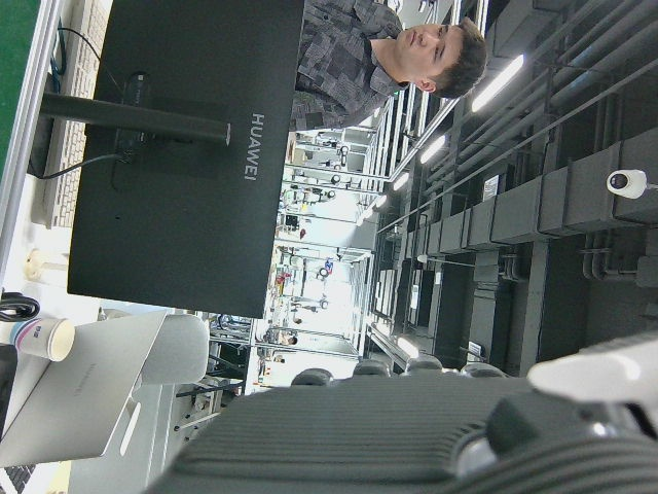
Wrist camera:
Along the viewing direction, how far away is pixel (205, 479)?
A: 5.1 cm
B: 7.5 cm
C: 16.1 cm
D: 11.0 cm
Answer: B: 7.5 cm
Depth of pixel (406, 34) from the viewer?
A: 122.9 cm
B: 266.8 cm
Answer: A: 122.9 cm
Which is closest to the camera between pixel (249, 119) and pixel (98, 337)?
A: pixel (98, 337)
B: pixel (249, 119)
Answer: B: pixel (249, 119)
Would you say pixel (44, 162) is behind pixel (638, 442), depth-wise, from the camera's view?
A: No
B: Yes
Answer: B: Yes
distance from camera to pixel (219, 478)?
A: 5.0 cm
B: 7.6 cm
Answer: B: 7.6 cm
